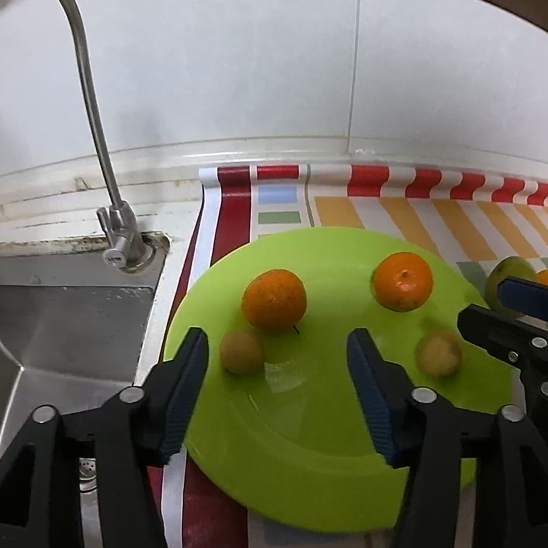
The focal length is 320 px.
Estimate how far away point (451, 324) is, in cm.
19.5
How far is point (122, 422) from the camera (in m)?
0.065
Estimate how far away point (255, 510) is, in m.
0.107
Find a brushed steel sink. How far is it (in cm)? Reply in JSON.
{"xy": [24, 327], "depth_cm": 22.2}
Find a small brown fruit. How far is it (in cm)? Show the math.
Location: (241, 351)
Edges: (220, 354), (263, 351)
Apparent size = sqrt((263 - 220)**2 + (354 - 351)**2) = 43 px
Real size ~ 2.5 cm
Distance = focal length * real size / apparent size = 320 * 2.5 / 43 = 18.6 cm
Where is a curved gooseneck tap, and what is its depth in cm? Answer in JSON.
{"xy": [86, 74], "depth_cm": 16.7}
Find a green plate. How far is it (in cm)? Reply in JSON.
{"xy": [318, 440], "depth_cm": 14.7}
